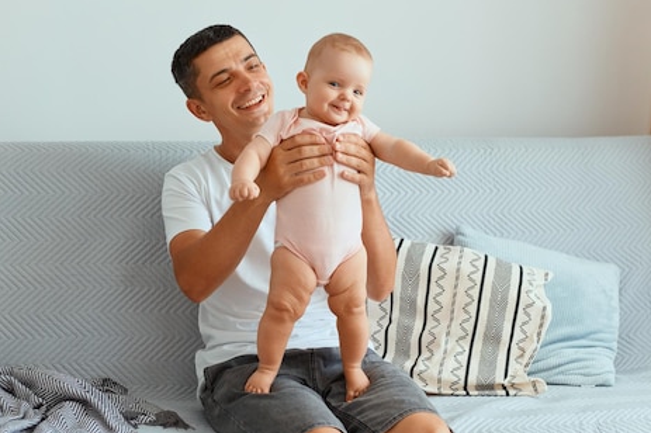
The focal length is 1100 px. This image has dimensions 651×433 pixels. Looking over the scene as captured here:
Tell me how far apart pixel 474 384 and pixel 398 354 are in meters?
0.16

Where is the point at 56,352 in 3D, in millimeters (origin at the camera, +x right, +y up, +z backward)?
(-531, -268, -2174)

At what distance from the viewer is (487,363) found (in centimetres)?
219

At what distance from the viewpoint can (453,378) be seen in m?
2.16

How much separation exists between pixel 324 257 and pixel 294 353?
268mm

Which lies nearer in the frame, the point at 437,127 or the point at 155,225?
the point at 155,225

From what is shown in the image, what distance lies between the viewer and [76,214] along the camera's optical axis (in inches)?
88.0

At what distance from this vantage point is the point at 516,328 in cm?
221

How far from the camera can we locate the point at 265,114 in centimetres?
198

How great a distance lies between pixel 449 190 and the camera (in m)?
2.39

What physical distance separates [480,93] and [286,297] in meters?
1.18

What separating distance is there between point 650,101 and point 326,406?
57.0 inches

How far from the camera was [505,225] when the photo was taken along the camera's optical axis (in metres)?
2.40

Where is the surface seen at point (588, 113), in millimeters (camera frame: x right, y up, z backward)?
(671, 264, -2809)

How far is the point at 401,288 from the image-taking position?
7.32ft

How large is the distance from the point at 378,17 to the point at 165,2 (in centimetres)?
51

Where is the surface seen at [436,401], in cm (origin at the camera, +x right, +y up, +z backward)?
(21, -35, -210)

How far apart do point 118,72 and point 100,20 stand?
0.40 ft

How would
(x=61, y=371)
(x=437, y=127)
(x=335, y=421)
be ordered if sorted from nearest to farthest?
(x=335, y=421) < (x=61, y=371) < (x=437, y=127)

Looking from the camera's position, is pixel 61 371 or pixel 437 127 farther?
pixel 437 127

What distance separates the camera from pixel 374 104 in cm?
267

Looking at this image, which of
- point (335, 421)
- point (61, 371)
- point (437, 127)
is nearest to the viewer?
point (335, 421)

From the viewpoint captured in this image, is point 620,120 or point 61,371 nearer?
point 61,371
